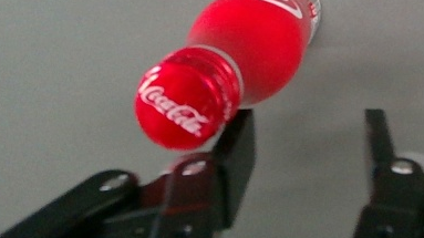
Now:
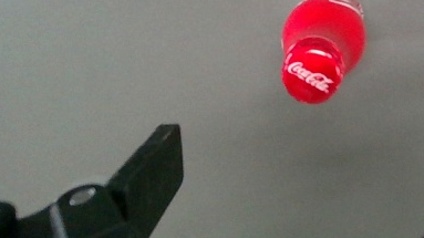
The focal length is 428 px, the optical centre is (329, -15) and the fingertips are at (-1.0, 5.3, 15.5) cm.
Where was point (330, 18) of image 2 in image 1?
[243, 22]
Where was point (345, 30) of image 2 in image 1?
[264, 39]
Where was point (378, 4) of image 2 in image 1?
[337, 2]
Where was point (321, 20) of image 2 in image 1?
[229, 24]
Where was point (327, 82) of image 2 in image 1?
[199, 121]
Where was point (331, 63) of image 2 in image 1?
[210, 94]
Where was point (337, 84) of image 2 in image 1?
[219, 123]
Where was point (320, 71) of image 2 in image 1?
[190, 104]
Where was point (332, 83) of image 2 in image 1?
[208, 122]
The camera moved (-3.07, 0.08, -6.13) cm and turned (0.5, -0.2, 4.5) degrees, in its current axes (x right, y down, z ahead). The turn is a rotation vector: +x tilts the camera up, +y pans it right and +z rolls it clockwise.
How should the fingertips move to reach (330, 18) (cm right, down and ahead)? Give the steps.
In image 1: (243, 22)
Lens distortion: small
Corrected for the turn = (243, 22) rotated by (-0.5, 0.2, -4.5) degrees = (248, 32)
Parallax in x = 248 - 330 = -82 px
Pixels from centre = 248 - 329 = -81 px
Depth = (focal length × move right - pixels from centre × move ahead) / parallax = (428 × (-3.07) - (-81) × (-6.13)) / (-82) = (-1313.96 - 496.53) / (-82) = -1810.49 / (-82) = 22.1 cm
Right of the camera = (x - centre x) × depth / focal length = (330 - 329) × 22.1 / 428 = 0.1 cm
Down from the camera = (y - centre y) × depth / focal length = (18 - (-15)) × 22.1 / 428 = 1.7 cm
From the fingertips = (right, down, depth) - fingertips = (0.1, 1.7, 22.1) - (-1.0, 5.3, 15.5) = (1.1, -3.6, 6.6) cm
Would closing now pinch that exact spot? no
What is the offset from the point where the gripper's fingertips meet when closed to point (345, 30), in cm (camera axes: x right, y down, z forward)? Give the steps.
In image 1: (264, 39)
Lens distortion: small
Corrected for the turn = (264, 39) rotated by (-0.5, 0.2, -4.5) degrees = (270, 48)
Parallax in x = 270 - 345 = -75 px
Pixels from centre = 270 - 329 = -59 px
Depth = (focal length × move right - pixels from centre × move ahead) / parallax = (428 × (-3.07) - (-59) × (-6.13)) / (-75) = (-1313.96 - 361.67) / (-75) = -1675.63 / (-75) = 22.3 cm
Right of the camera = (x - centre x) × depth / focal length = (345 - 329) × 22.3 / 428 = 0.8 cm
Down from the camera = (y - centre y) × depth / focal length = (30 - (-15)) × 22.3 / 428 = 2.3 cm
From the fingertips = (right, down, depth) - fingertips = (0.8, 2.3, 22.3) - (-1.0, 5.3, 15.5) = (1.8, -3.0, 6.8) cm
Would closing now pinch that exact spot? no
